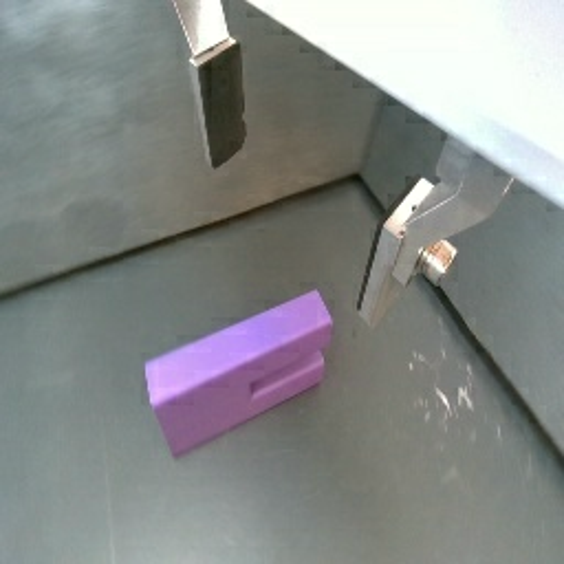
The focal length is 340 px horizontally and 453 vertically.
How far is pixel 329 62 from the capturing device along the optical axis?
1.032 feet

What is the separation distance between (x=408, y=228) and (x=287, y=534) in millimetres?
148

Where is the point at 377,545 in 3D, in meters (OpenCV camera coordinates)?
(0.055, 0.107, 0.184)

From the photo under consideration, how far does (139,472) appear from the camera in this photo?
20.0 cm

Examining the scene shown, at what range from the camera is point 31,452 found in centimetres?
20.4

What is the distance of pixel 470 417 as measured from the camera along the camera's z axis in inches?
8.70

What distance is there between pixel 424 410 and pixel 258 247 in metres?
0.157

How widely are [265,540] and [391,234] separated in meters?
0.147

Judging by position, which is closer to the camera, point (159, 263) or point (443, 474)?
point (443, 474)

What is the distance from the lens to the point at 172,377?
17.3 centimetres

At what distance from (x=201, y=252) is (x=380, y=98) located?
0.206m

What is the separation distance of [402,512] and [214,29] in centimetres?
20.5

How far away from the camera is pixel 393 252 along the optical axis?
0.102 m

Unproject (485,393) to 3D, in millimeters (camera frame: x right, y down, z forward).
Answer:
(142, 56, 230)

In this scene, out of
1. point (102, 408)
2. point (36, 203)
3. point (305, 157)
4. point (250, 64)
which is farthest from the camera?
point (305, 157)

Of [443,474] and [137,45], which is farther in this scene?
[137,45]

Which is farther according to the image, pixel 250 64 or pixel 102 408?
pixel 250 64

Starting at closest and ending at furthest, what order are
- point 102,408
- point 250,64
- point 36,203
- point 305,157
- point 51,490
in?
point 51,490 → point 102,408 → point 36,203 → point 250,64 → point 305,157

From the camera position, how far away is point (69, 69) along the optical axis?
0.837ft

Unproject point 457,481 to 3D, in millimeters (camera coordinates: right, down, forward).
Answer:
(107, 88, 201)

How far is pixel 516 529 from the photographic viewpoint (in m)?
0.189

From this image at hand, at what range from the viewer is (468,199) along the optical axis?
83 mm
